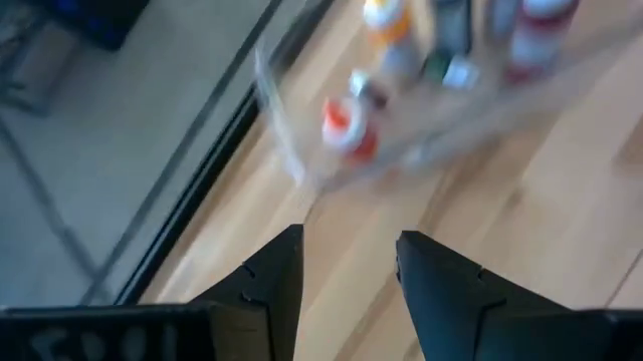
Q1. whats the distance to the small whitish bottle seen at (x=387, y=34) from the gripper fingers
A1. About 19.4 cm.

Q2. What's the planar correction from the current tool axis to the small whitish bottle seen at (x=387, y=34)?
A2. Right 3.7 cm and up 7.8 cm.

